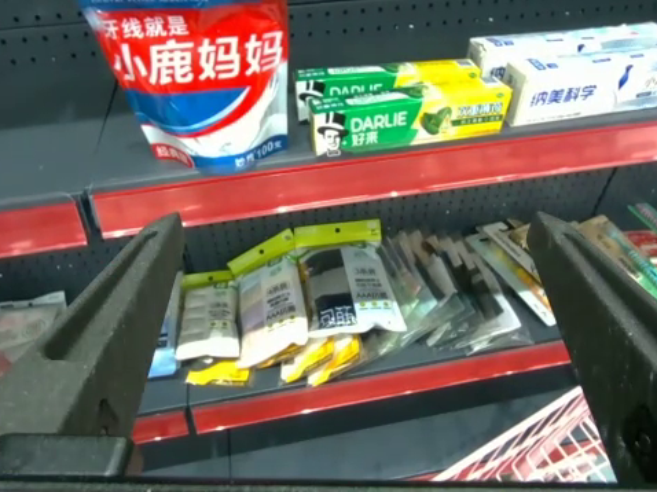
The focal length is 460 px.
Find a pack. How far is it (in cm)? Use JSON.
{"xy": [193, 47], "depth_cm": 33.6}
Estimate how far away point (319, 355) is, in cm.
67.4
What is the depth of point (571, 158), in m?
0.447
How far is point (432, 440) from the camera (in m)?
1.000
